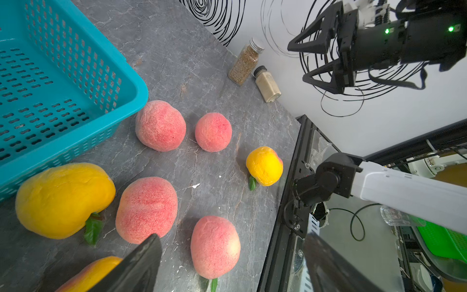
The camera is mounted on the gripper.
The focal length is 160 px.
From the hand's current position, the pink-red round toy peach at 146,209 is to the left.
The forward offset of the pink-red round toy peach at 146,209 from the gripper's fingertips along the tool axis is 0.08 m.
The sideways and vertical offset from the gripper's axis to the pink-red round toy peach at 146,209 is 0.10 m left and 0.06 m down.
